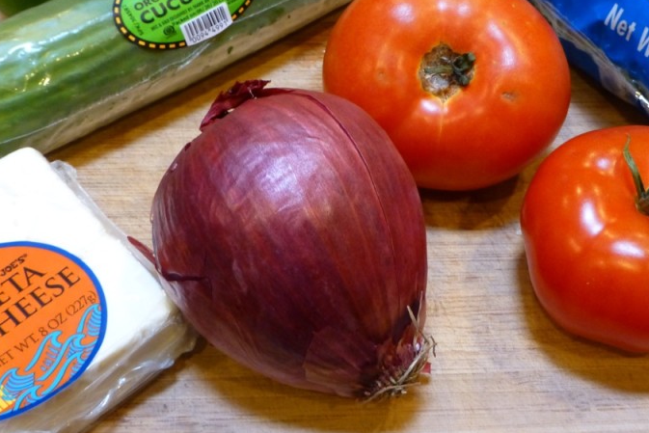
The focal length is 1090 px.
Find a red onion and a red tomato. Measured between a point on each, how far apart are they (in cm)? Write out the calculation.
Red onion: at (297, 243), depth ≈ 32.0 cm
Red tomato: at (638, 248), depth ≈ 34.3 cm
Difference in the image plane ≈ 10.6 cm
Depth difference = 34.3 - 32.0 = 2.3 cm
Straight-line distance = sqrt(difference in the image plane^2 + depth difference^2) = sqrt(10.6^2 + 2.3^2) = 10.8 cm
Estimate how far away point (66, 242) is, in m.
0.355
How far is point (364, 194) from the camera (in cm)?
33.2
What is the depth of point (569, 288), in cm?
35.0
